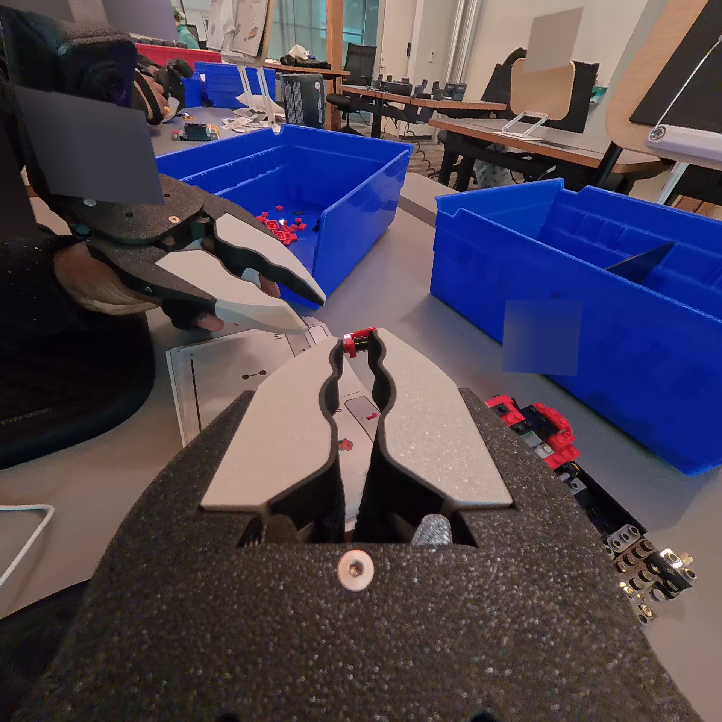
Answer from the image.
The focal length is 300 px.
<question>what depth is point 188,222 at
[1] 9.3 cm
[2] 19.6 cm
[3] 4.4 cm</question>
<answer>[2]</answer>
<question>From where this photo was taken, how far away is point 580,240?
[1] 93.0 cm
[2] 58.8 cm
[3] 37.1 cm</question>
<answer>[3]</answer>
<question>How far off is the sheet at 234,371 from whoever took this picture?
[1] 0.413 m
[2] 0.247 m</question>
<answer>[2]</answer>
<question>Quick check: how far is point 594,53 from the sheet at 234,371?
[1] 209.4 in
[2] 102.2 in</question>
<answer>[1]</answer>
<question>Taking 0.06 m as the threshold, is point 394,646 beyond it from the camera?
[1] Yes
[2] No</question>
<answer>[2]</answer>
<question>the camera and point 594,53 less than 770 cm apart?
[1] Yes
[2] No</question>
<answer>[1]</answer>
